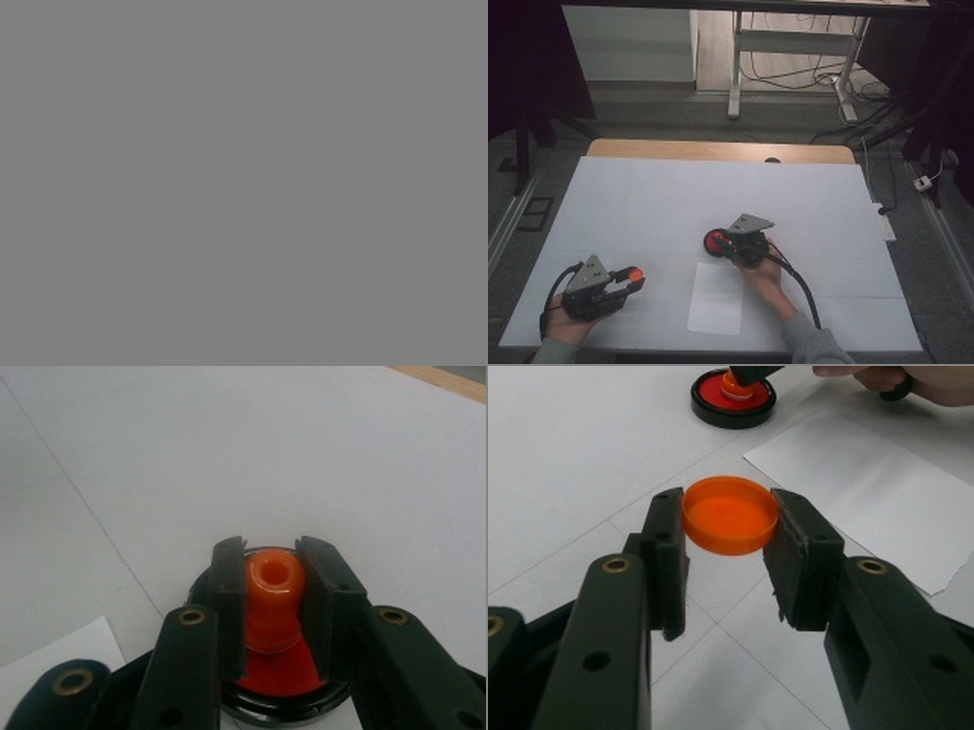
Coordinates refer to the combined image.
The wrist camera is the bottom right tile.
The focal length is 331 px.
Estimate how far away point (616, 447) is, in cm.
23.9
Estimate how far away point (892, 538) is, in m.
0.200
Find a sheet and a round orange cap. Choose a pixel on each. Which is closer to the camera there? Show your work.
Sheet: pixel (874, 491), depth ~ 22.3 cm
Round orange cap: pixel (731, 513), depth ~ 10.9 cm
Compare the depths: 10.9 < 22.3
Closer to the camera: round orange cap
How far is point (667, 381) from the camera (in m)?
0.293
